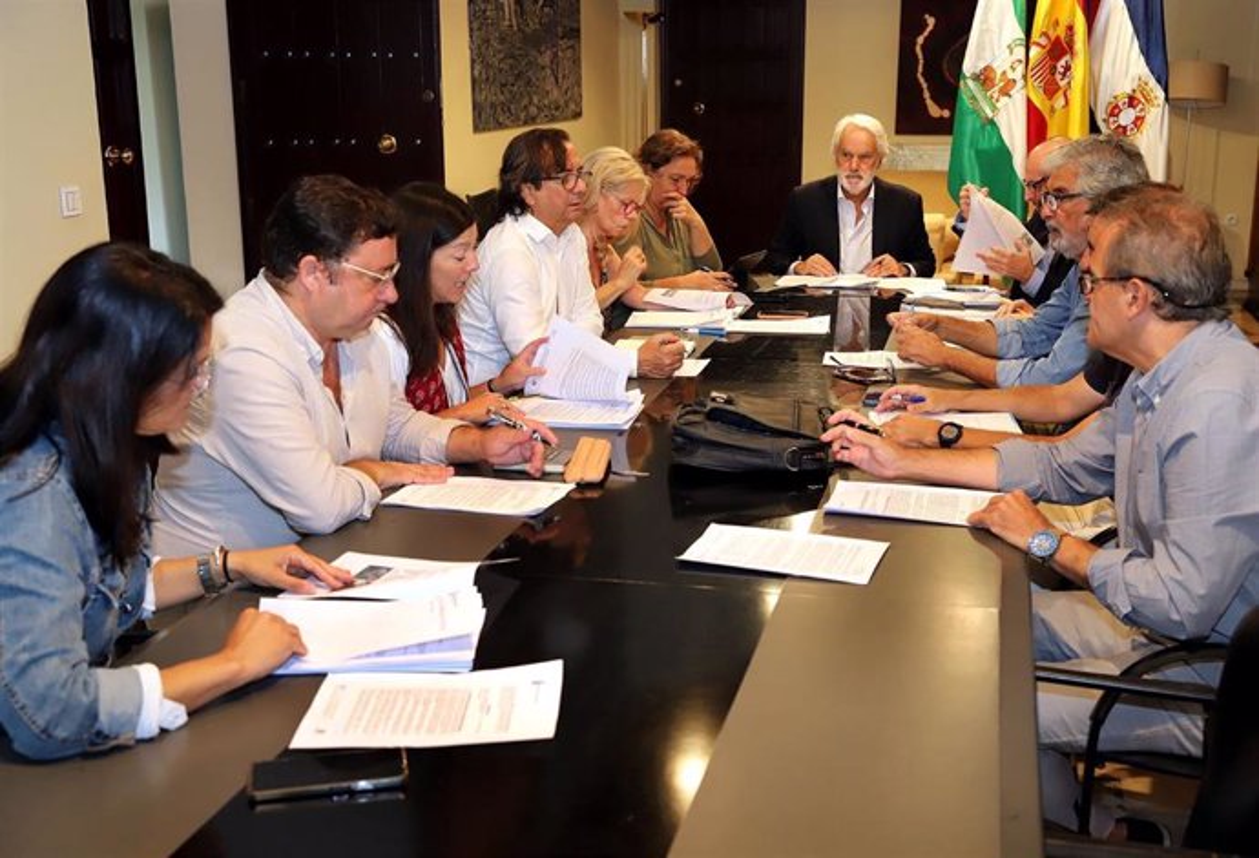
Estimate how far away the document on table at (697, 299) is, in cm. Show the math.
Edge pixels: (643, 298), (751, 302)
Actual span ≈ 39.2 cm
Span in pixels = √((751 - 643)² + (302 - 298)²) = 108 px
Focal length ≈ 1330 px
Depth = focal length × actual span / span in pixels = 1330 × 39.2 / 108 = 482.7 cm
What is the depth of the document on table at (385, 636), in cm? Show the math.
Edge pixels: (259, 609), (482, 599)
Actual span ≈ 30.3 cm
Span in pixels = √((482 - 259)² + (609 - 599)²) = 223 px
Depth = focal length × actual span / span in pixels = 1330 × 30.3 / 223 = 180.7 cm
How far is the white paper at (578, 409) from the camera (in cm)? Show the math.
Edge pixels: (515, 405), (643, 396)
Actual span ≈ 30.2 cm
Span in pixels = √((643 - 515)² + (405 - 396)²) = 128 px
Depth = focal length × actual span / span in pixels = 1330 × 30.2 / 128 = 313.8 cm
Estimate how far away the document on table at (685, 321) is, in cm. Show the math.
Edge pixels: (626, 320), (729, 320)
Actual span ≈ 34.8 cm
Span in pixels = 729 - 626 = 103 px
Depth = focal length × actual span / span in pixels = 1330 × 34.8 / 103 = 449.4 cm
